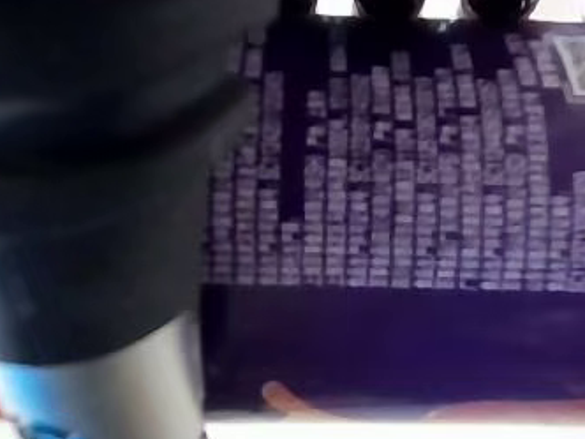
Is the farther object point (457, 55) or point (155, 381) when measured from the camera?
point (457, 55)

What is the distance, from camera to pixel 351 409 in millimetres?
86

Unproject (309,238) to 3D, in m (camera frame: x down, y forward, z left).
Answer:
(0.003, 0.076, -0.002)

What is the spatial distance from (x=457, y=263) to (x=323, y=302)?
0.066 feet

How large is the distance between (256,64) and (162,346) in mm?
44

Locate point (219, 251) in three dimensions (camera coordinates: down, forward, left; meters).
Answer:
(0.005, 0.076, 0.011)

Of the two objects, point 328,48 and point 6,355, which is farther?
point 328,48

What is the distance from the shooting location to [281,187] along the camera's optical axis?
76mm

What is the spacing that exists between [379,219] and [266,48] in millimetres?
33

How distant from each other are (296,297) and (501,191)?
33mm

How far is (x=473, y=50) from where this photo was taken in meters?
0.089

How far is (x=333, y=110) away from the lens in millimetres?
80

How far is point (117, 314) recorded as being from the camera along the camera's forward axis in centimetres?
6.0

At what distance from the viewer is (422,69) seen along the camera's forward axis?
85mm

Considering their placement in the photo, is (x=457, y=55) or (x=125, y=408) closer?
(x=125, y=408)

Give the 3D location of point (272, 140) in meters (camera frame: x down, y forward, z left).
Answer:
(-0.011, 0.078, 0.003)

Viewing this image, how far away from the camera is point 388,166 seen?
0.077 m

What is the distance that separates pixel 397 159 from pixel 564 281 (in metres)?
0.030

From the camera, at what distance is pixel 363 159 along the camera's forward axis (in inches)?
3.04

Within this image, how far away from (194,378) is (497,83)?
2.51 inches

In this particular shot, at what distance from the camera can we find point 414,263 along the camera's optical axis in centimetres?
7.6
